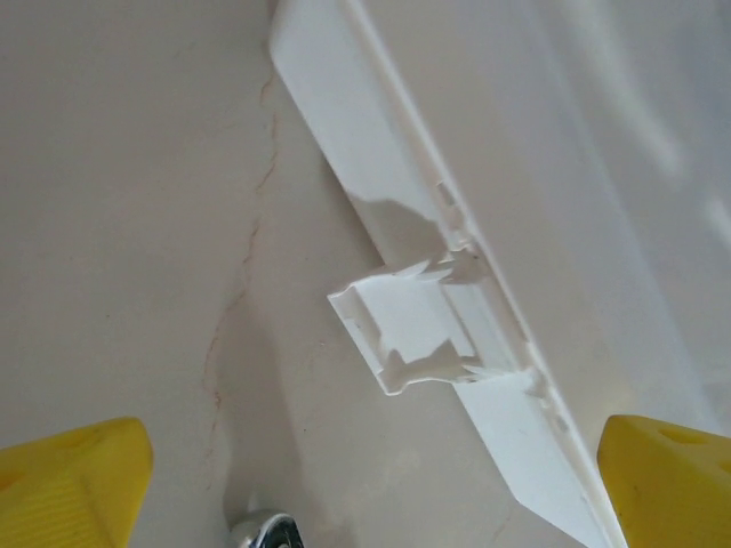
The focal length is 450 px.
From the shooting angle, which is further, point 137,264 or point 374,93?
point 137,264

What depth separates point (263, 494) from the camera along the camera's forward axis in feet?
0.55

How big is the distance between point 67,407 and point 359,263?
11.3 cm

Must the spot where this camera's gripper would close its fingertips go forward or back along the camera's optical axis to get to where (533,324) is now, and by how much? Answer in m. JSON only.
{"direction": "forward", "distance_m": 0.034}

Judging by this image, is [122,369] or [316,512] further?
[316,512]

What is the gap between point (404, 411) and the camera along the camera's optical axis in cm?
19.3

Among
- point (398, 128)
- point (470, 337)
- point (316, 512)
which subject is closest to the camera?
point (398, 128)

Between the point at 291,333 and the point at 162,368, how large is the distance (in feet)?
0.15

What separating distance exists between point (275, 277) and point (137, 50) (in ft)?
0.30

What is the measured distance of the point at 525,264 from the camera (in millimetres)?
127

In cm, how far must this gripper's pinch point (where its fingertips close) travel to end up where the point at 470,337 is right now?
6.5

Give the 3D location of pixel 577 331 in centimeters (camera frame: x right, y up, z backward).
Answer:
(6.3, -1.8, -13.4)

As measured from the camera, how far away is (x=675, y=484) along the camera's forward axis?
2.82 inches

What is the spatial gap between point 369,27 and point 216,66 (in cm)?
7.7

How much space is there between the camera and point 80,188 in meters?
0.14

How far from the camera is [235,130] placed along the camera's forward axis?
0.546 ft

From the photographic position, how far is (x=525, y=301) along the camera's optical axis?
0.13 m

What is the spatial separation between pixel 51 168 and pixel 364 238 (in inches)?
4.38

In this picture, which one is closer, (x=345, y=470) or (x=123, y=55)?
(x=123, y=55)

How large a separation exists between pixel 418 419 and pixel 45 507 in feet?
0.49

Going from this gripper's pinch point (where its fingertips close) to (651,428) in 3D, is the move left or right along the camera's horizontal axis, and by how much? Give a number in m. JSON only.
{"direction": "right", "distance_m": 0.051}

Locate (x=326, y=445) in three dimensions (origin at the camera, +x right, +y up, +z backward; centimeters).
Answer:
(-1.6, -6.8, -17.8)

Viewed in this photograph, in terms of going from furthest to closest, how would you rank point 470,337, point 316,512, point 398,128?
point 316,512
point 470,337
point 398,128

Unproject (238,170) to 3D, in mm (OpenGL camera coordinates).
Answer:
(-48, 38, -166)

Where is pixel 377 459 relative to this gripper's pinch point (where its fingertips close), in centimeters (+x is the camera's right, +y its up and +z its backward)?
(0.3, -4.3, -9.3)

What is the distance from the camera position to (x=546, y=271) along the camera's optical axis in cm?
13.1

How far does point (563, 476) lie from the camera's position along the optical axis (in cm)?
14.9
